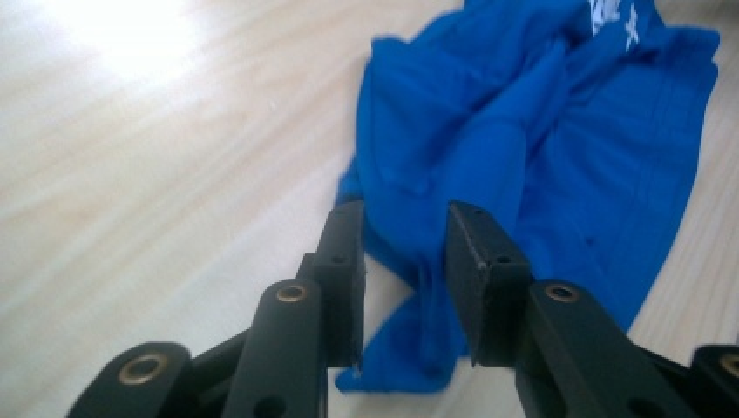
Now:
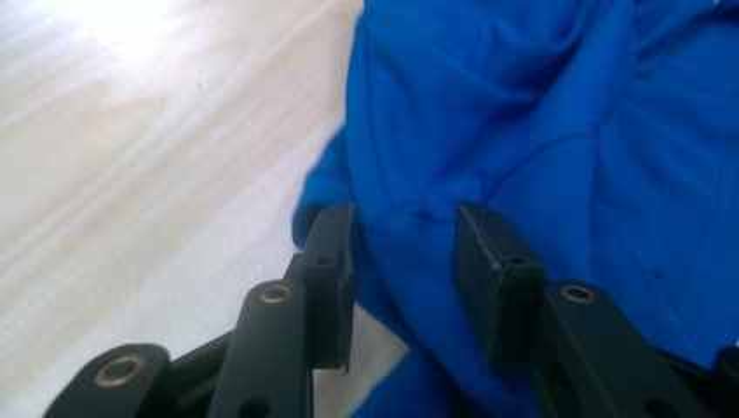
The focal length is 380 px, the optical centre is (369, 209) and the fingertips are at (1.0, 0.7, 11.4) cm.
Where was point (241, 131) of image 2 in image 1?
[301, 139]
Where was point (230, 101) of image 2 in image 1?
[292, 119]
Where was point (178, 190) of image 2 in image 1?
[256, 179]
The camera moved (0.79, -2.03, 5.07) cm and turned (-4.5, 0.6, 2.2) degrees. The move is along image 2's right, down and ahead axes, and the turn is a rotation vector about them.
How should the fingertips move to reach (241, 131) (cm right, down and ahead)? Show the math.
In image 1: (301, 139)
Lens distortion: small
With the camera's turn undone = (301, 139) rotated by (4.5, -0.6, -2.2) degrees = (292, 110)
Shift in x = 292 - 241 = 51 px
Pixels from centre = 292 - 369 = -77 px
Depth = (focal length · move right - pixels from centre · move ahead) / shift = (380 · 0.79 - (-77) · 5.07) / 51 = (300.2 - (-390.39)) / 51 = 690.59 / 51 = 13.5 cm
Right of the camera = (x - centre x) · depth / focal length = (241 - 369) · 13.5 / 380 = -4.5 cm
Down from the camera = (y - centre y) · depth / focal length = (131 - 209) · 13.5 / 380 = -2.8 cm
Offset = (right, down, depth) - fingertips = (-4.5, -2.8, 13.5) - (1.0, 0.7, 11.4) = (-5.5, -3.5, 2.1) cm
Between the fingers? no
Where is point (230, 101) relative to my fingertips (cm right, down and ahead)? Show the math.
In image 1: (292, 119)
Lens distortion: small
With the camera's turn undone = (292, 119) rotated by (4.5, -0.6, -2.2) degrees = (282, 90)
Shift in x = 282 - 230 = 52 px
Pixels from centre = 282 - 369 = -87 px
Depth = (focal length · move right - pixels from centre · move ahead) / shift = (380 · 0.79 - (-87) · 5.07) / 52 = (300.2 - (-441.09)) / 52 = 741.29 / 52 = 14.3 cm
Right of the camera = (x - centre x) · depth / focal length = (230 - 369) · 14.3 / 380 = -5.2 cm
Down from the camera = (y - centre y) · depth / focal length = (101 - 209) · 14.3 / 380 = -4.1 cm
Offset = (right, down, depth) - fingertips = (-5.2, -4.1, 14.3) - (1.0, 0.7, 11.4) = (-6.2, -4.8, 2.9) cm
Between the fingers? no
